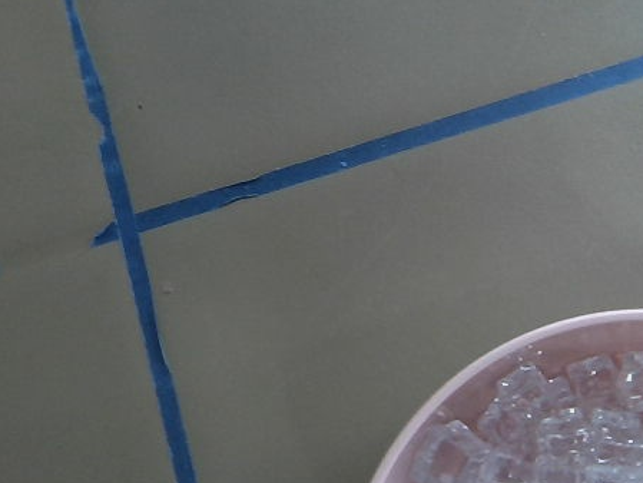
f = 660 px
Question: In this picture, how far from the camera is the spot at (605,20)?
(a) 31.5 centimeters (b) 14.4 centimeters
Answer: a

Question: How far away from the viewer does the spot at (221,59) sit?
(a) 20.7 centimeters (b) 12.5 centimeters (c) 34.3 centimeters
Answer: c

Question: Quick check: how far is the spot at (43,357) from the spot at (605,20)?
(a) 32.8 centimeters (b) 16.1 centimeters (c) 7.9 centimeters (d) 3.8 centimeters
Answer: a

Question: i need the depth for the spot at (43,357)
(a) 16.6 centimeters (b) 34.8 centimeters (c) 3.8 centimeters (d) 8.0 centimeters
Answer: b

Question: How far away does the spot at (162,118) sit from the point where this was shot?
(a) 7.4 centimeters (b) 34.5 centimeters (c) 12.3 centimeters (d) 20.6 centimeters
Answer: b

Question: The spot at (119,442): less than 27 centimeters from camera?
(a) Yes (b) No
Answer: b

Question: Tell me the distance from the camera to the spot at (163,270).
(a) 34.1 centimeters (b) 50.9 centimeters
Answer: a

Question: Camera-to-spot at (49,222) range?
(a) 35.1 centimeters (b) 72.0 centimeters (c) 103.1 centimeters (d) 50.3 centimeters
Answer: a

